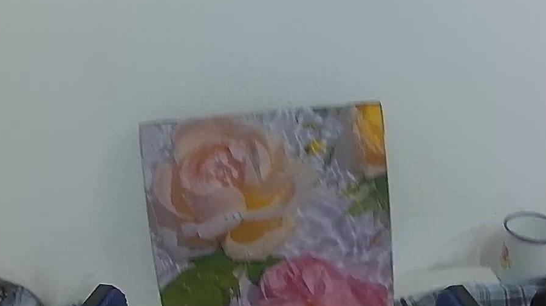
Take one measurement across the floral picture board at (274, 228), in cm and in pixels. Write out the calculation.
Real size ≈ 29.5 cm
Endpoints: (151, 240), (389, 217)
Apparent size = √((389 − 151)² + (240 − 217)²) = 239 px
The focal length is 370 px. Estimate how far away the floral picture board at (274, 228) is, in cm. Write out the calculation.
Distance from the camera = focal length × real size ÷ apparent size = 370 × 29.5 ÷ 239 = 45.7 cm
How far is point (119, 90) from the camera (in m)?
0.432
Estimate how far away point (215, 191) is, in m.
0.435
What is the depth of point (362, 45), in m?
0.467
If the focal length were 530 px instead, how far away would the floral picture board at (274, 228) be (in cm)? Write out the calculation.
Distance from the camera = focal length × real size ÷ apparent size = 530 × 29.5 ÷ 239 = 65.4 cm
